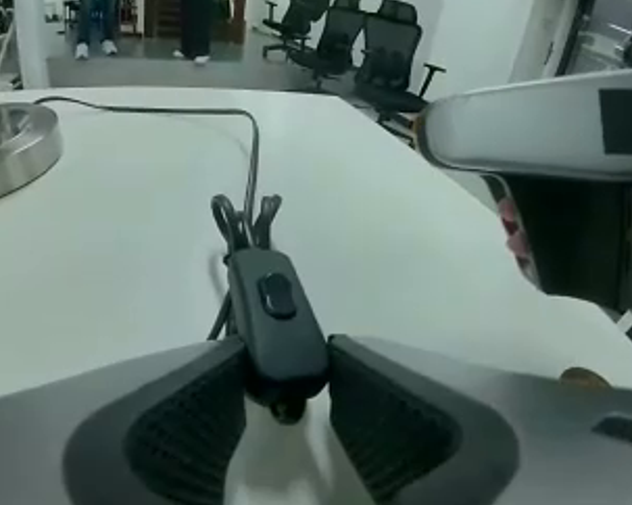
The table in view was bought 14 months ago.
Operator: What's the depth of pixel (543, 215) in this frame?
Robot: about 11.5 centimeters
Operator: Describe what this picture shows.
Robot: A gripper holds a dark inline switch on a bundled cable over a white table, with another device at the right and chairs and people's legs in the background.
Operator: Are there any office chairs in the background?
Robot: Yes, there are.
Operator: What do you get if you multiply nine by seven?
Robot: Nine times seven is 63.
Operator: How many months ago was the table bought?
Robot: The table was bought 14 months ago.
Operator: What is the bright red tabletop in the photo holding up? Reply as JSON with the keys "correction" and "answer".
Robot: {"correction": "The tabletop is white, not bright red.", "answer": "A cable and a round metallic object, among other things."}
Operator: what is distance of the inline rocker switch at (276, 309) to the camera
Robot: about 10.7 centimeters
